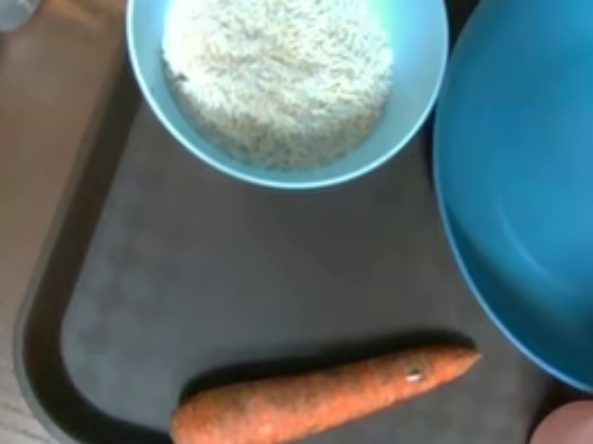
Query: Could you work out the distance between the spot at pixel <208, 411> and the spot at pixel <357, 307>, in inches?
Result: 3.1 inches
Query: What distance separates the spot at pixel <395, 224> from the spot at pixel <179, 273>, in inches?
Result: 3.8 inches
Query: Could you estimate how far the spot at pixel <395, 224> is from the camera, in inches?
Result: 12.7 inches
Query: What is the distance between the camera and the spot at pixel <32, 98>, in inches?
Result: 12.4 inches
